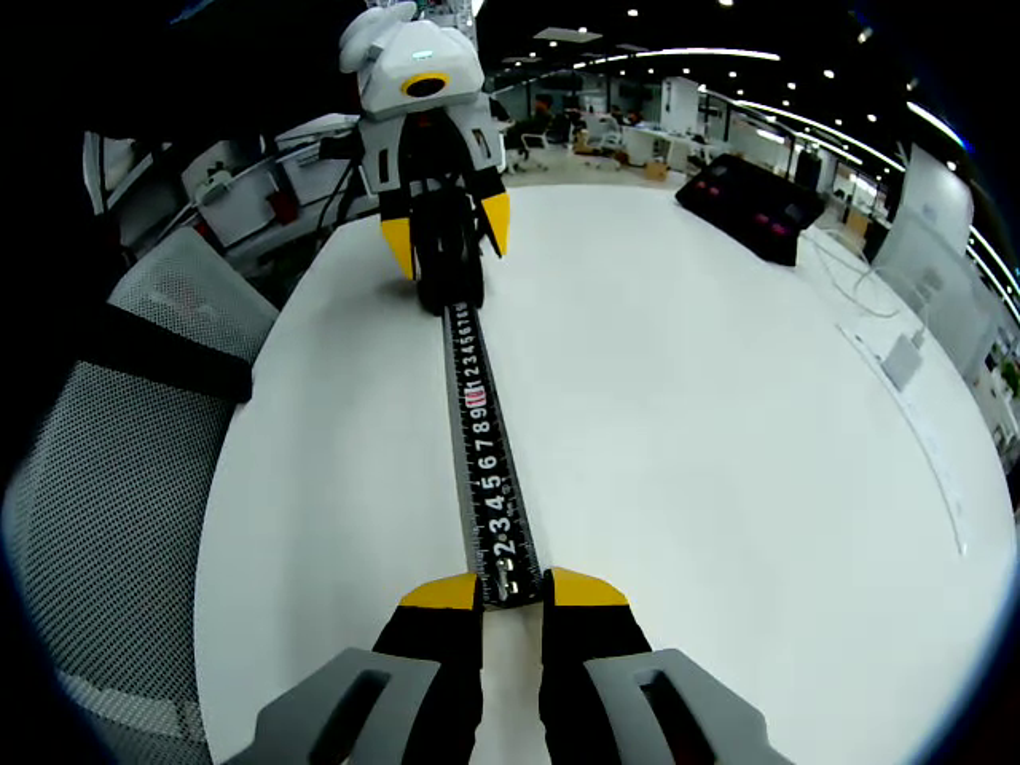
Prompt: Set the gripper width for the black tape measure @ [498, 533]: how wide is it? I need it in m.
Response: It measures about 0.027 metres.

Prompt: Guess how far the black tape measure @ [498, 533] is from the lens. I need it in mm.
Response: Roughly 127 millimetres.

